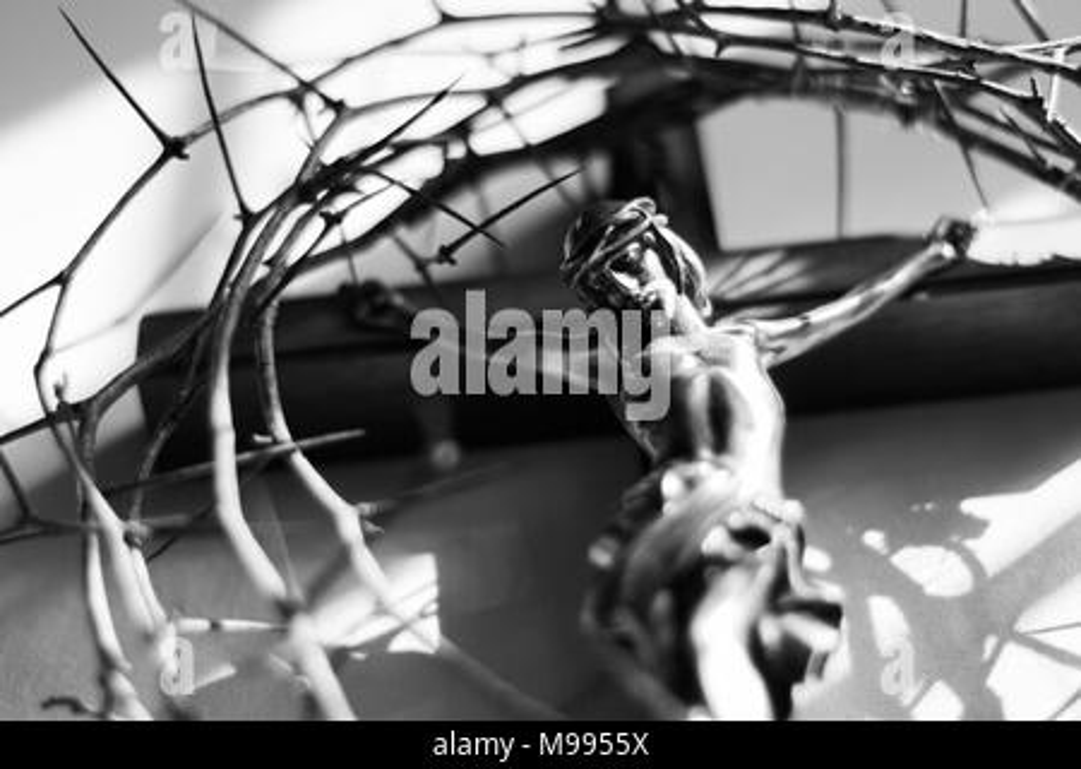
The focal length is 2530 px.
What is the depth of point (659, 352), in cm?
36.6
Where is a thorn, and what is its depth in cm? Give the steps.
Pixel: (217, 126)
Endpoints: (193, 15), (246, 222)
Size in pixels = sqrt((246 - 193)^2 + (222 - 15)^2) = 214 px
True size ≈ 3.0 cm
Distance = focal length * true size / size in pixels = 2530 * 3.0 / 214 = 35.5 cm
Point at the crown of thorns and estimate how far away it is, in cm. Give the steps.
Pixel: (623, 234)
Endpoints: (568, 234), (700, 260)
Size in pixels = sqrt((700 - 568)^2 + (260 - 234)^2) = 135 px
True size ≈ 2.0 cm
Distance = focal length * true size / size in pixels = 2530 * 2.0 / 135 = 37.5 cm
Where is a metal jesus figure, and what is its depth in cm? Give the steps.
Pixel: (712, 479)
Endpoints: (649, 200), (712, 714)
Size in pixels = sqrt((712 - 649)^2 + (714 - 200)^2) = 518 px
True size ≈ 7.1 cm
Distance = focal length * true size / size in pixels = 2530 * 7.1 / 518 = 34.7 cm
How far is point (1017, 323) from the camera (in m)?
0.417
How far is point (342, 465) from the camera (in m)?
0.439
